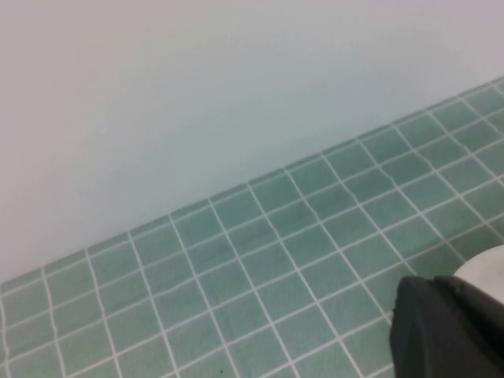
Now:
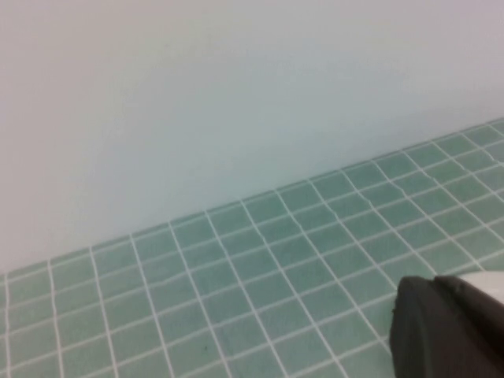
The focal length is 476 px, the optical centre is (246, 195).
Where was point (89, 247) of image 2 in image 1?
[85, 251]
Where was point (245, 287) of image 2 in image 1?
[259, 294]
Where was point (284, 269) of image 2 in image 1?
[301, 269]
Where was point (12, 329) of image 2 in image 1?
[12, 355]
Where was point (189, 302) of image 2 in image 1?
[199, 314]
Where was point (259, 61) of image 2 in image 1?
[260, 35]
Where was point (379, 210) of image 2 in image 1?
[404, 189]
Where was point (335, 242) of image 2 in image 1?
[355, 233]
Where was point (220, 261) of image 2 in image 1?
[229, 262]
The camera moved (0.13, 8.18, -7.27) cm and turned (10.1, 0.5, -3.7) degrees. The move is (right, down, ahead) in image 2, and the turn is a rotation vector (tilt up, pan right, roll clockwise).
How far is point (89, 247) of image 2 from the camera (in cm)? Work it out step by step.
In image 1: (85, 251)
Lens distortion: small
Without the rotation = (85, 251) rotated by (-10.1, -0.5, 3.7) degrees = (68, 328)
Parallax in y = 328 - 247 = 81 px
Pixels from centre = 328 - 195 = 133 px
Depth = (focal length × move down - pixels from centre × move ahead) / parallax = (476 × 8.18 - 133 × (-7.27)) / 81 = (3893.68 - (-966.91)) / 81 = 4860.59 / 81 = 60.0 cm
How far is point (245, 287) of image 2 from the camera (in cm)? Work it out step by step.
In image 1: (259, 294)
Lens distortion: small
Without the rotation = (259, 294) rotated by (-10.1, -0.5, 3.7) degrees = (246, 386)
Parallax in y = 386 - 287 = 99 px
Pixels from centre = 386 - 195 = 191 px
Depth = (focal length × move down - pixels from centre × move ahead) / parallax = (476 × 8.18 - 191 × (-7.27)) / 99 = (3893.68 - (-1388.57)) / 99 = 5282.25 / 99 = 53.4 cm
